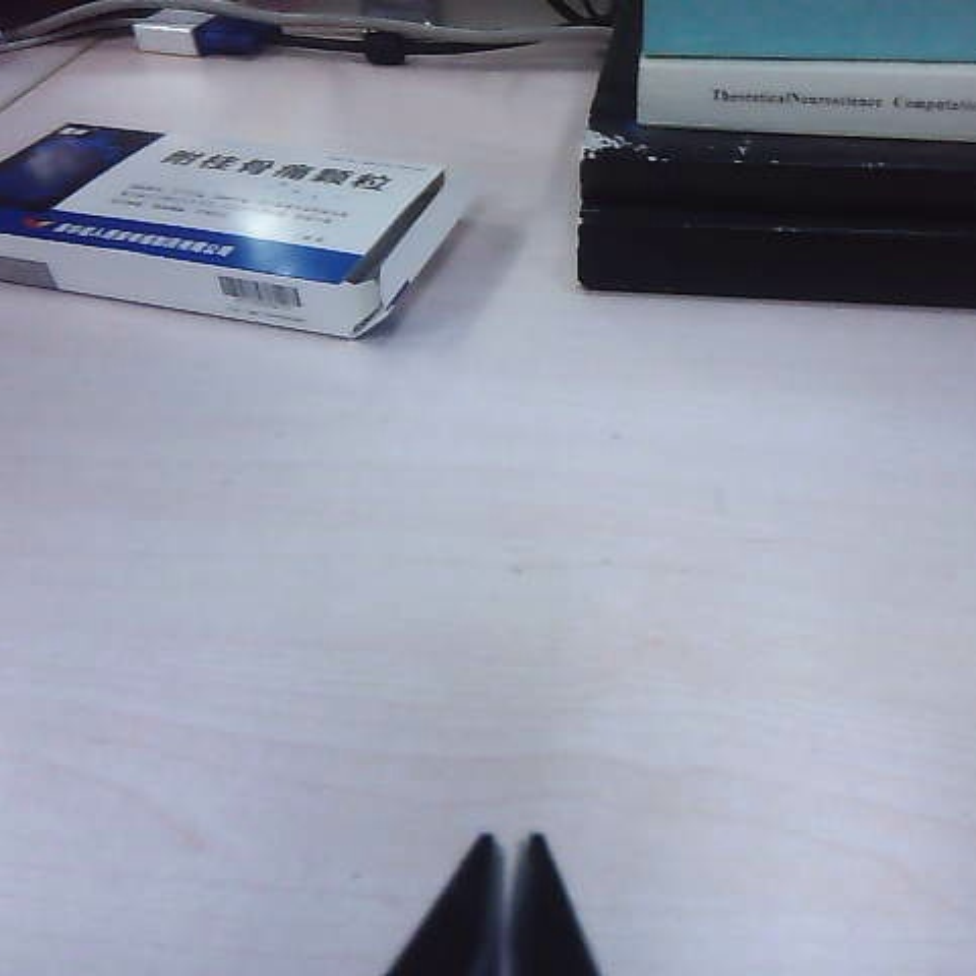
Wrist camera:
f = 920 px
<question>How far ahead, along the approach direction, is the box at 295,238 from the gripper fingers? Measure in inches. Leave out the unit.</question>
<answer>10.6</answer>
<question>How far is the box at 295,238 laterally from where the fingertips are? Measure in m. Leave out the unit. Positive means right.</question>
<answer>-0.106</answer>
